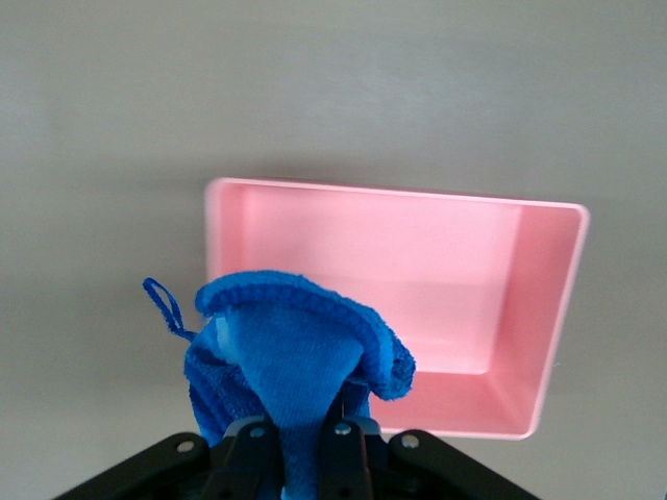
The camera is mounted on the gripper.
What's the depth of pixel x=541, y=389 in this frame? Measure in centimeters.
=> Approx. 39 cm.
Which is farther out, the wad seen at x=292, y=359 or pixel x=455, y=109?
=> Pixel x=455, y=109.
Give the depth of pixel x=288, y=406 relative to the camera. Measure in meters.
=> Approx. 0.13 m.
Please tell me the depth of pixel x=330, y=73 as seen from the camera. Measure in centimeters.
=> Approx. 40 cm.
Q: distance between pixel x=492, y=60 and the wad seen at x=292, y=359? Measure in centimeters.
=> Approx. 38 cm.
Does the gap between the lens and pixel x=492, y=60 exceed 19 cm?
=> Yes.
